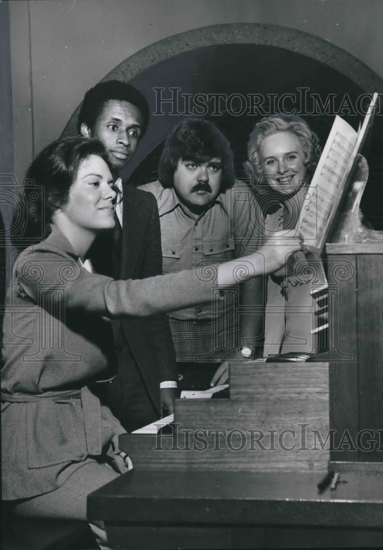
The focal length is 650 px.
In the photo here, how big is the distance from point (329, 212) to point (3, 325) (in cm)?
145

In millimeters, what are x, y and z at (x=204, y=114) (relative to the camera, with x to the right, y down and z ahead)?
(58, -708, 2883)

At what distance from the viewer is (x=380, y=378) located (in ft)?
6.42

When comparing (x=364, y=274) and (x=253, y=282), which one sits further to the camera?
(x=253, y=282)

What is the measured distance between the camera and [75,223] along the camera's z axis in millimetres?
2732

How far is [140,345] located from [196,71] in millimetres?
1247

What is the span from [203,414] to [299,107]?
1518 millimetres

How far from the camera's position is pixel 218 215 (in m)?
2.89

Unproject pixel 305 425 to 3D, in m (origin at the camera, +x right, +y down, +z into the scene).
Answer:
(0.34, 0.45, 1.96)

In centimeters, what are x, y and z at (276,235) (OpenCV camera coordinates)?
(36, -17, 278)

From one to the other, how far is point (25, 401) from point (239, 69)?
5.58 ft

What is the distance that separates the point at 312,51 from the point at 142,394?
5.59 ft

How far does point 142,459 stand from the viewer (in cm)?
203

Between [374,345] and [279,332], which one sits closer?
[374,345]

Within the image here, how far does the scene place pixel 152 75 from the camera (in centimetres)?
292

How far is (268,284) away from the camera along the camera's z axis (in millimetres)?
2754

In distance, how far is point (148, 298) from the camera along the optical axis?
96.7 inches

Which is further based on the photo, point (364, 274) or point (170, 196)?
point (170, 196)

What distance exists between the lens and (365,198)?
289 cm

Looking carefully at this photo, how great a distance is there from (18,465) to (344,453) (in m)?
1.28

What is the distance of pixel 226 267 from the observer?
276 centimetres
